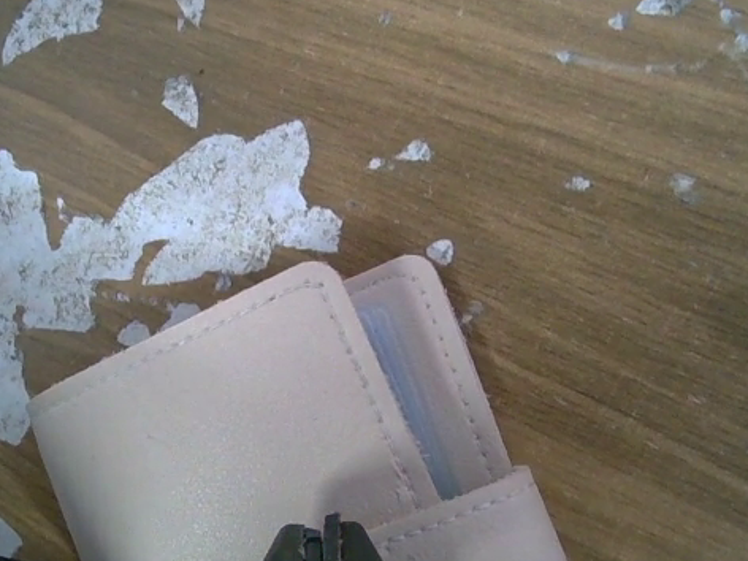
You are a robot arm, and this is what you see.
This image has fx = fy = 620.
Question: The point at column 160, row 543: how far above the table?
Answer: ~1.8 centimeters

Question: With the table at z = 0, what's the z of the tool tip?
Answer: ~2.1 centimeters

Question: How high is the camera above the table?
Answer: ~11.1 centimeters

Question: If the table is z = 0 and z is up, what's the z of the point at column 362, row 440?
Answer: ~1.6 centimeters

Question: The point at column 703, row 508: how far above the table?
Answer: ~0.0 centimeters

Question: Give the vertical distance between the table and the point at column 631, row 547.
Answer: ~0.0 centimeters

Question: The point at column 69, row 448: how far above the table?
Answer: ~1.8 centimeters

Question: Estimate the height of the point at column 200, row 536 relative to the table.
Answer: ~1.8 centimeters

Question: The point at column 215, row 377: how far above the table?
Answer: ~1.8 centimeters

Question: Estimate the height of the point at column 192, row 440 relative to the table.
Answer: ~1.8 centimeters

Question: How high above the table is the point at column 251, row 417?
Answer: ~1.7 centimeters

